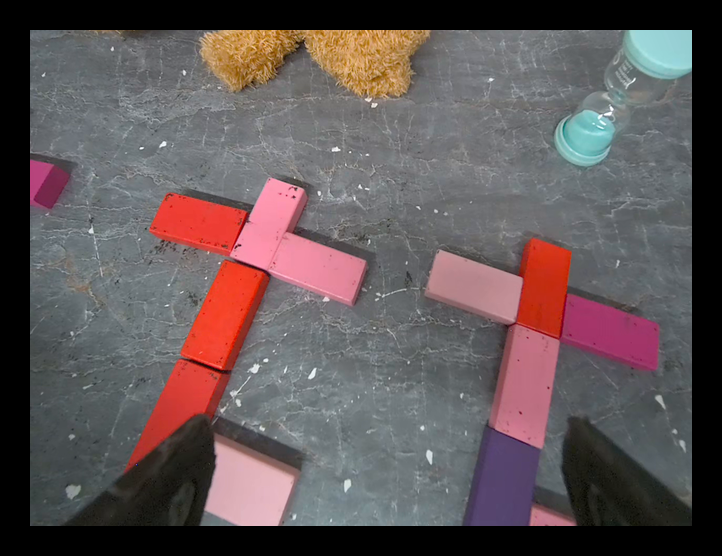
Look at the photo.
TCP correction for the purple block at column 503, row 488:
Right 6.0 cm, down 11.8 cm
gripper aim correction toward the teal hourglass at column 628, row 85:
Right 14.5 cm, up 6.6 cm
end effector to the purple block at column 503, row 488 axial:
5.3 cm
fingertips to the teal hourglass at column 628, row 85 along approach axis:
17.5 cm
